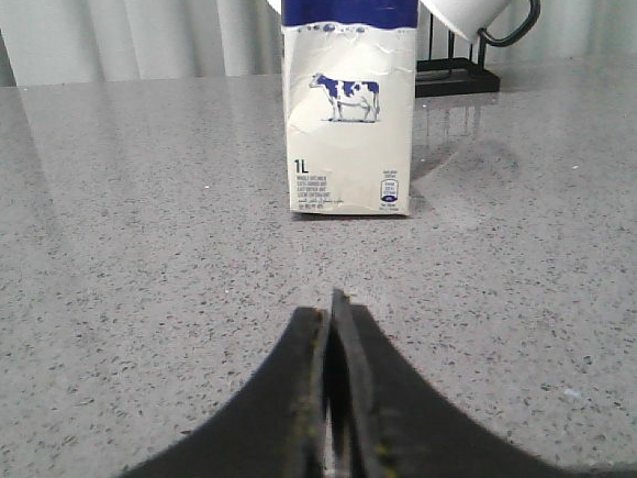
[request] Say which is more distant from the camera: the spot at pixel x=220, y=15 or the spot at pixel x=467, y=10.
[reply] the spot at pixel x=220, y=15
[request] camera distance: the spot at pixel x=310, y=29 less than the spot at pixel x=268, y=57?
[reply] yes
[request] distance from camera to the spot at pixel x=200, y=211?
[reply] 14 in
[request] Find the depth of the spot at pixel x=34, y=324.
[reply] 10 in
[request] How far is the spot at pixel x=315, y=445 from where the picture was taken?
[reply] 3 in
